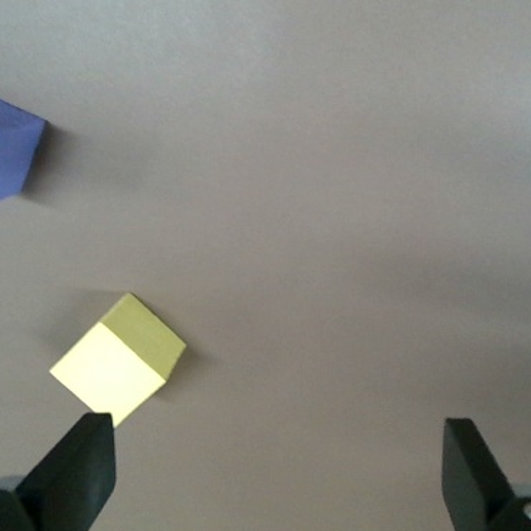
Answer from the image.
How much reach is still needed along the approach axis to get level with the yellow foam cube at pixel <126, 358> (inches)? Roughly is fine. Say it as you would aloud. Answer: Nine inches.
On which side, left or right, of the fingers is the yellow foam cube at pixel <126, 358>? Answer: Left.
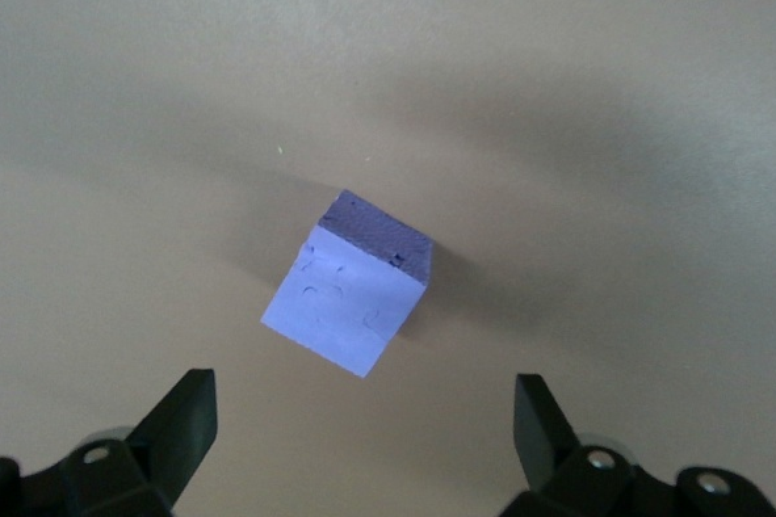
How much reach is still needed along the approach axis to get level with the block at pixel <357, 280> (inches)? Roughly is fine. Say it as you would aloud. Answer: Three inches.
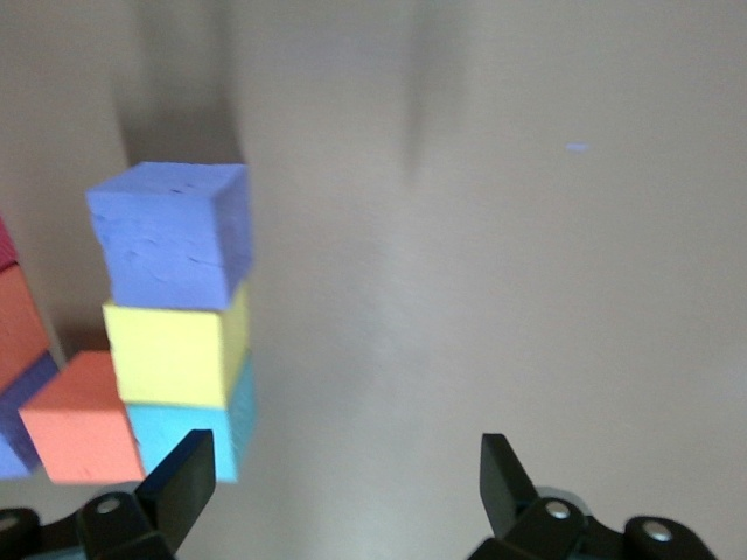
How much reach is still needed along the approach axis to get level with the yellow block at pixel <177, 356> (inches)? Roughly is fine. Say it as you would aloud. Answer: Three inches.
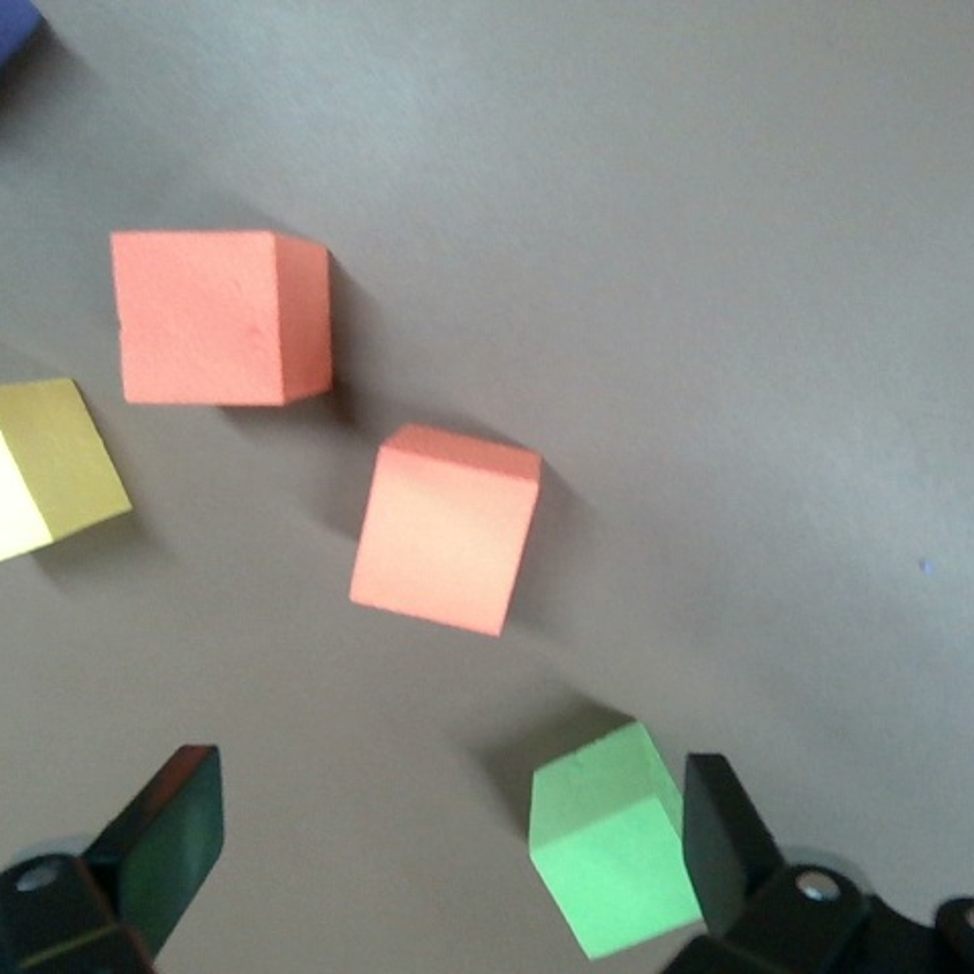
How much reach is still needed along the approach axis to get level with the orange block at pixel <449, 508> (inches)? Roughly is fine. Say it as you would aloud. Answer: Five inches.
